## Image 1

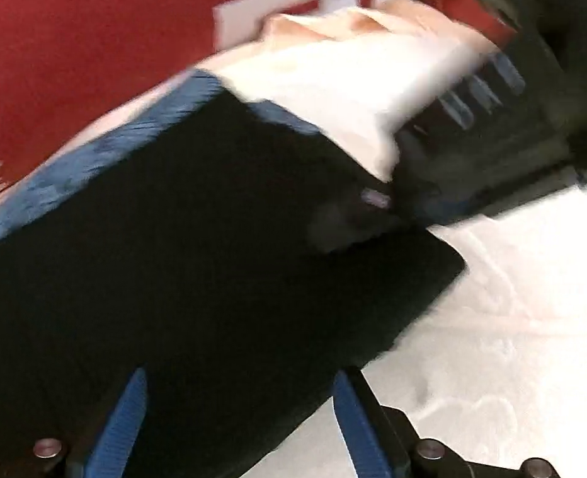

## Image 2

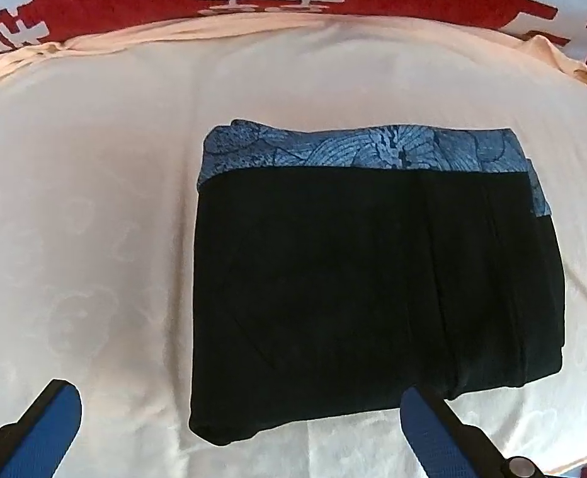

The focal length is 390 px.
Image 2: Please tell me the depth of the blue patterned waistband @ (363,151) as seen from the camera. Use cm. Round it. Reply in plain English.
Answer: The blue patterned waistband @ (363,151) sits about 26 centimeters away.
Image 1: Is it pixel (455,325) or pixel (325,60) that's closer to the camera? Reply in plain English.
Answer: pixel (455,325)
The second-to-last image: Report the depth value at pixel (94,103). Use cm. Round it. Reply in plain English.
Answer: I'd estimate 30 centimeters.
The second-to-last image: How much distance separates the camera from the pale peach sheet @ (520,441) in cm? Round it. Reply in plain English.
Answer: Roughly 21 centimeters from the viewpoint.
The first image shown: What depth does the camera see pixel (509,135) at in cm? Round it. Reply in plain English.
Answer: The camera is 8 centimeters from pixel (509,135).
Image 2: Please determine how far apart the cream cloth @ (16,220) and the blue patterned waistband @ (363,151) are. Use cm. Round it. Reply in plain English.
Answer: 34 centimeters
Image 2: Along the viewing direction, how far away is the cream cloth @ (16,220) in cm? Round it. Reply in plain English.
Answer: Approximately 32 centimeters.
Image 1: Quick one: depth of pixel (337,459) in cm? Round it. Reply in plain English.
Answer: The camera is 21 centimeters from pixel (337,459).
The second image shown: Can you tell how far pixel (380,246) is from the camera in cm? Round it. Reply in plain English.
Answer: Roughly 25 centimeters.
